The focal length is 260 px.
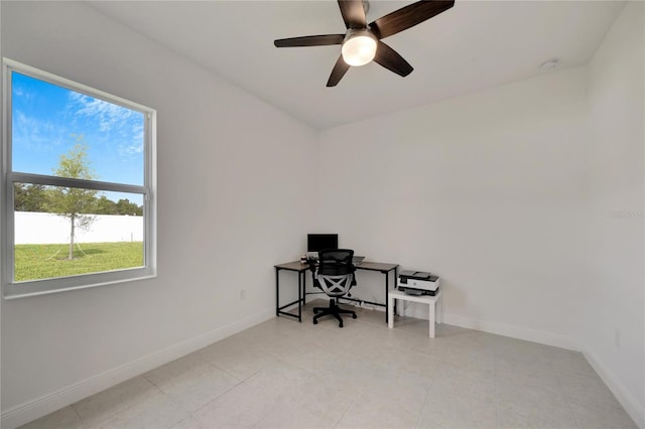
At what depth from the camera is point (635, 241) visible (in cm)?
188

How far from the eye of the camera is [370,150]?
4168 mm

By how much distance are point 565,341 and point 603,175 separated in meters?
1.78

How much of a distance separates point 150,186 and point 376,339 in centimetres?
292

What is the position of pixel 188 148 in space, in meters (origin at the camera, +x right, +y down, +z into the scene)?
(-1.41, -0.70, 2.76)

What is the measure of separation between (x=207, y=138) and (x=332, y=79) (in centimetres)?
153

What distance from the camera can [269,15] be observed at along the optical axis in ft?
6.95

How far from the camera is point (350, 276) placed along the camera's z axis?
348 cm

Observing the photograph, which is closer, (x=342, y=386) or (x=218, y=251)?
(x=342, y=386)

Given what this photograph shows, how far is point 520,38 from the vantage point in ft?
7.72

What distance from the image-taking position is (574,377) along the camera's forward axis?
7.54ft

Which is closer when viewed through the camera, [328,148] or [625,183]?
[625,183]

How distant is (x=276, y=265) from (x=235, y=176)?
1406 millimetres

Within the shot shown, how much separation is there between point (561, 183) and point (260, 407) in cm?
370

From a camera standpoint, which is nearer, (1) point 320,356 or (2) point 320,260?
(1) point 320,356

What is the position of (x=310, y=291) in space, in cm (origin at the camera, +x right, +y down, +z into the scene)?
(-20, 133, 450)

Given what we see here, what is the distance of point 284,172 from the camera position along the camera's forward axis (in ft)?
13.1

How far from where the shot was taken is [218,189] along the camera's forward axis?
121 inches

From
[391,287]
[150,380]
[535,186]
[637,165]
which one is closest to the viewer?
[637,165]

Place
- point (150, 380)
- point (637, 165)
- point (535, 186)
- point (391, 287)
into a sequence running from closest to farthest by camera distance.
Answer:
point (637, 165)
point (150, 380)
point (535, 186)
point (391, 287)

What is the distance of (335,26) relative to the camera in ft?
7.30

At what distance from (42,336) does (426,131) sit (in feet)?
14.4

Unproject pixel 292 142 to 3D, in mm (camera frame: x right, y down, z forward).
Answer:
(-475, -1152, 4172)
